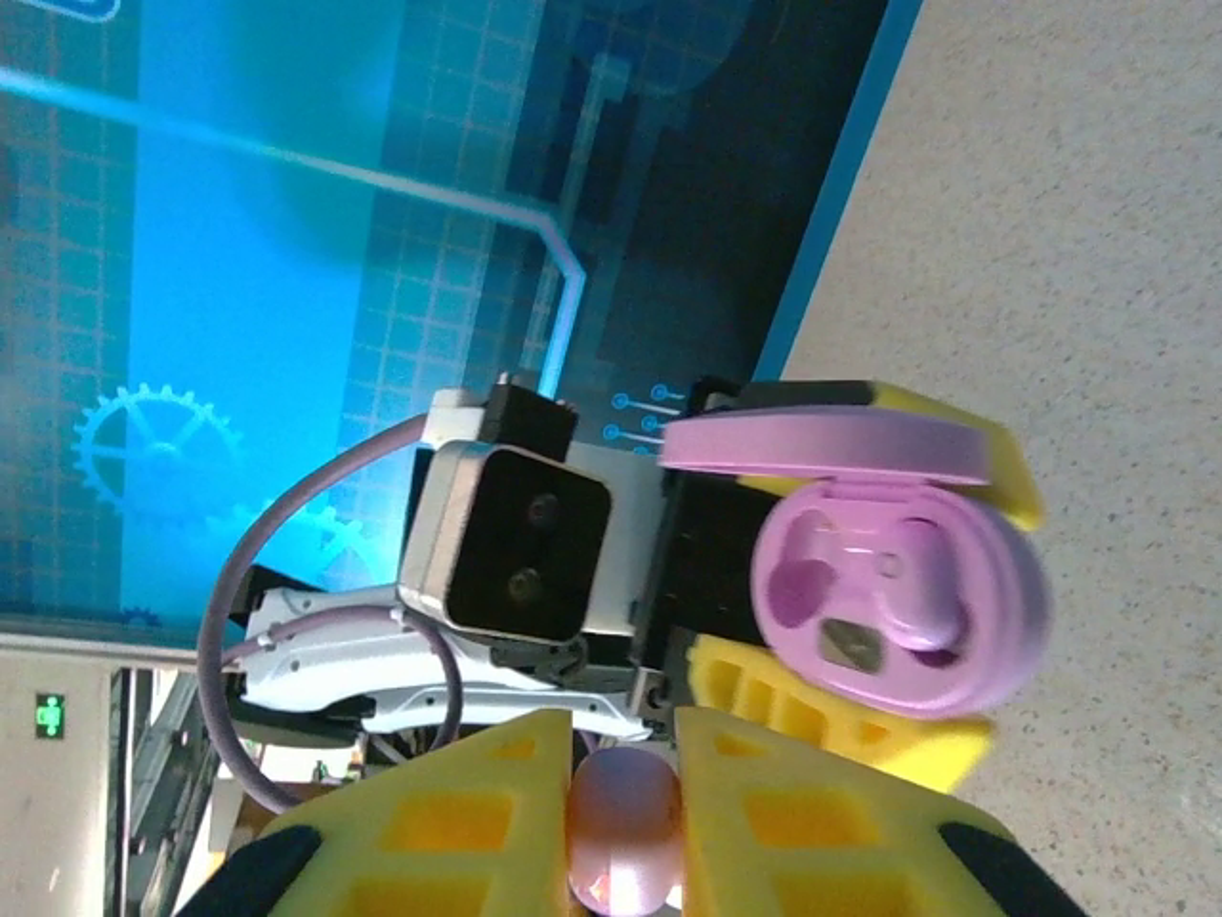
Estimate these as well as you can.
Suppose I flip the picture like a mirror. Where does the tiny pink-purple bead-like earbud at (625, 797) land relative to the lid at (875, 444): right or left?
right

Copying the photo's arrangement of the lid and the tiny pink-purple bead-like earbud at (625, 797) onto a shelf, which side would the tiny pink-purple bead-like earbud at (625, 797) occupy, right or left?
left

